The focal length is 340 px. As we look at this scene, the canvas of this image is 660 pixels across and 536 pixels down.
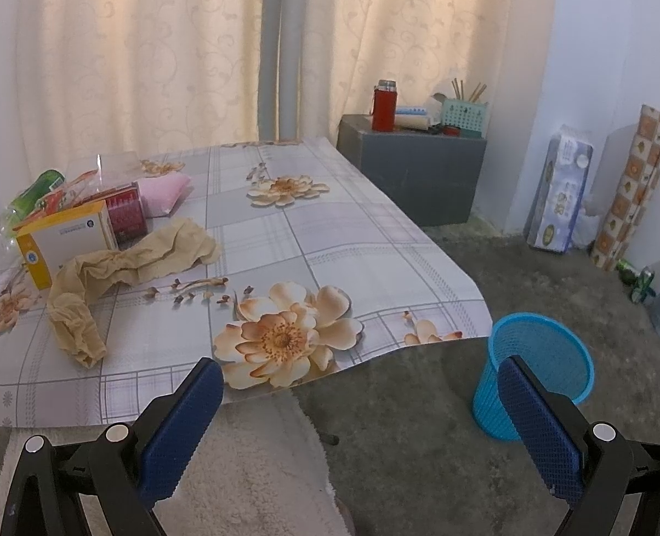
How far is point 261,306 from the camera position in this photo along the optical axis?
0.280 m

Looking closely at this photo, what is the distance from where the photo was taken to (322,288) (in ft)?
0.960

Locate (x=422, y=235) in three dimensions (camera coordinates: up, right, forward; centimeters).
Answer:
(3.9, 11.0, 39.0)

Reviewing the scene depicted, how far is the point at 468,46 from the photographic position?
1.188 meters

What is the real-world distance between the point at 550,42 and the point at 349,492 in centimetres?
153.0

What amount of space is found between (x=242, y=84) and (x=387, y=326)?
1.151 meters

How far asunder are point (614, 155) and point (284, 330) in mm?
1771

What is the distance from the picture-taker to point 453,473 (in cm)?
55.2

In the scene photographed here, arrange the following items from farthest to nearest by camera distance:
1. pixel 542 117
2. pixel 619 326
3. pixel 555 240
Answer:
1. pixel 555 240
2. pixel 542 117
3. pixel 619 326

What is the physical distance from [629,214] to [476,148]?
2.440 feet

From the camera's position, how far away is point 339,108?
48.06 inches

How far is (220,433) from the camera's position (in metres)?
0.204

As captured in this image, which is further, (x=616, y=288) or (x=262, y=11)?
(x=616, y=288)

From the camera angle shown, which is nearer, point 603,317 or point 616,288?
point 603,317

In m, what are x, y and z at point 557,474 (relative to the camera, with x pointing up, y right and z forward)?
(-0.050, 0.053, 0.056)

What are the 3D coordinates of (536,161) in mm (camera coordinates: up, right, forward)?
(445, 846, 1158)

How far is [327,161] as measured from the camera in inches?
22.20

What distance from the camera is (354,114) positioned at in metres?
1.288

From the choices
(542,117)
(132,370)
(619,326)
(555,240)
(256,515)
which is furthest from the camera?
(555,240)

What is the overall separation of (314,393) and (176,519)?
23.09 inches

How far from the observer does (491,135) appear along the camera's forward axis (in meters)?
1.285

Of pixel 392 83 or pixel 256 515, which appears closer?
pixel 256 515

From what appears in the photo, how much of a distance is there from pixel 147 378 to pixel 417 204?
3.947ft
